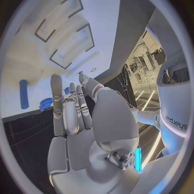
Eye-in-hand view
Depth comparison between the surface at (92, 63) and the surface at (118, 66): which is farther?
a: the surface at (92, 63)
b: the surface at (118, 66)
b
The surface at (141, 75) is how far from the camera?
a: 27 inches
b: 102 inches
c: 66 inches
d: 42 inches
b
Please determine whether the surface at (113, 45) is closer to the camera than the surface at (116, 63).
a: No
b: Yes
b
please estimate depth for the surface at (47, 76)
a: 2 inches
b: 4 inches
b
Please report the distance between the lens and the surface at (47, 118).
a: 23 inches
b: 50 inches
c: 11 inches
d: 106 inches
a
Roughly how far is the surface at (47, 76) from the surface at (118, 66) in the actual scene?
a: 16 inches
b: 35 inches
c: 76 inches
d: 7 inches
a
